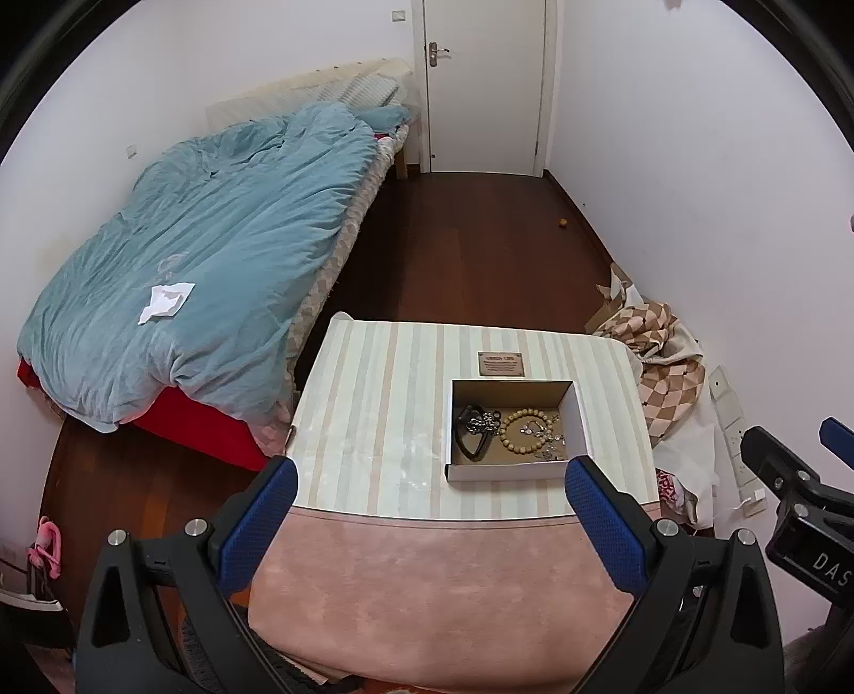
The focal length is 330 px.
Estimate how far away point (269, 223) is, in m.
0.620
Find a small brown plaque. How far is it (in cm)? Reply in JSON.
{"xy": [500, 364], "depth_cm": 53.6}
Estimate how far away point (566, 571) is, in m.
0.332
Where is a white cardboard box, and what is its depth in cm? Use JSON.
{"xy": [577, 423], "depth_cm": 40.4}
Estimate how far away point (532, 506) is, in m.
0.392
